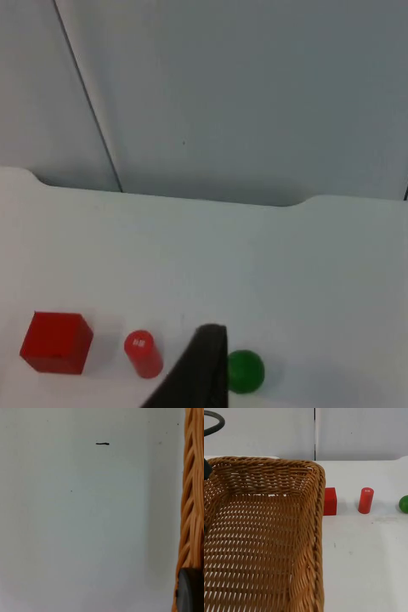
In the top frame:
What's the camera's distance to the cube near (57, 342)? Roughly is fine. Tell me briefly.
Roughly 525 mm from the viewpoint.
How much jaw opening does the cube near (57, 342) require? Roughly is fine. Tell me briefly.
Maybe 68 mm.
